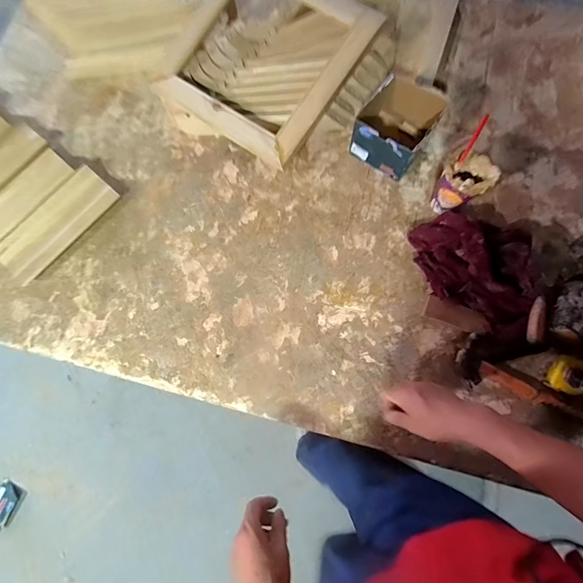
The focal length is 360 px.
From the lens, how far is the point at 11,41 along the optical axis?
0.844 meters

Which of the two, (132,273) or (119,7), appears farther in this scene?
(119,7)

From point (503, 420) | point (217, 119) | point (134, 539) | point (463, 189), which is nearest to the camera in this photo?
point (503, 420)

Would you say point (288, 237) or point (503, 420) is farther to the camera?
point (288, 237)

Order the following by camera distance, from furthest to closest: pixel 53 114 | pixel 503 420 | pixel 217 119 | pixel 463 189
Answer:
pixel 53 114 → pixel 217 119 → pixel 463 189 → pixel 503 420

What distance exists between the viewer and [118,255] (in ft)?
2.512

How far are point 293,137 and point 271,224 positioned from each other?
18.2 centimetres

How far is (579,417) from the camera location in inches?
25.98

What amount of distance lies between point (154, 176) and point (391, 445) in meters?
0.747

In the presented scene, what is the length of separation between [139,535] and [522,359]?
1.398 metres

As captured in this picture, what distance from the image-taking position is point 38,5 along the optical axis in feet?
2.818

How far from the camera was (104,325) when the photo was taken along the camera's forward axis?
0.738m

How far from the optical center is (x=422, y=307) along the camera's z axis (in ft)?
2.422

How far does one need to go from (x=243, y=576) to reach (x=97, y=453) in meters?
1.162

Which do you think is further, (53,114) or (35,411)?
(35,411)

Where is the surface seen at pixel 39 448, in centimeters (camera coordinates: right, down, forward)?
(-95.6, 59.4, 134.1)

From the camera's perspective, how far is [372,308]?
739 mm

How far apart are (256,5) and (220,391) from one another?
0.932 m

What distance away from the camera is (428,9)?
87.4 centimetres

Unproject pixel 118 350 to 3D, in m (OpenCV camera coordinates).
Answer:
(-0.354, 0.121, 0.723)

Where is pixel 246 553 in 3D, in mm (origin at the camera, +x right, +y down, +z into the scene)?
(-58, 338, 468)

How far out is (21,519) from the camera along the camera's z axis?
4.209 feet

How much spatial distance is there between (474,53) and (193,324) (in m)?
0.903
